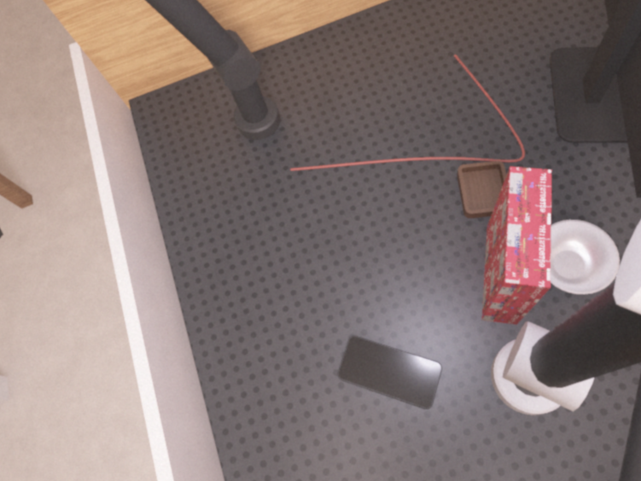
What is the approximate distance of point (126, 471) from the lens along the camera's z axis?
1.55 m

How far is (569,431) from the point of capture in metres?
0.79

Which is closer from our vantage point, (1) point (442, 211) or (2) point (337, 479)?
(2) point (337, 479)

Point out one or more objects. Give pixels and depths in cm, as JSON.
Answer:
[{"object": "bowl", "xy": [581, 257], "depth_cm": 87.6}, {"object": "phone", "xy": [390, 372], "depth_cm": 84.8}, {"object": "box", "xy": [518, 246], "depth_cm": 68.6}, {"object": "tray", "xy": [480, 187], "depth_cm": 95.2}]

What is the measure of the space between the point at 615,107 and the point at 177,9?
2.615ft

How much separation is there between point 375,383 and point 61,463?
122.4 centimetres

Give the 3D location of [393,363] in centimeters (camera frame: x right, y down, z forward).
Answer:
(12.1, 20.2, 85.2)

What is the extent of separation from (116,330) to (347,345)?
111.4 cm

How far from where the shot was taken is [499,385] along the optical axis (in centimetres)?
79.2

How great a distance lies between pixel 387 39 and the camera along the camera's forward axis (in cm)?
111.5

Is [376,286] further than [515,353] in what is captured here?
Yes

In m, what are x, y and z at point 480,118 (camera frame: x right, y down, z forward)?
(0.314, -0.240, 1.010)

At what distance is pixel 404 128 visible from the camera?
1.03 m

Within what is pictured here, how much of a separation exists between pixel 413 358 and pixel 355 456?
0.18 m

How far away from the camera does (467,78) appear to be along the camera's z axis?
1049 millimetres

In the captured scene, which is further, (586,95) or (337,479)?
(586,95)

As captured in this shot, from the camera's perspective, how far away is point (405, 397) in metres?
0.83

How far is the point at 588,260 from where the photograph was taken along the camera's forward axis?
2.862 feet
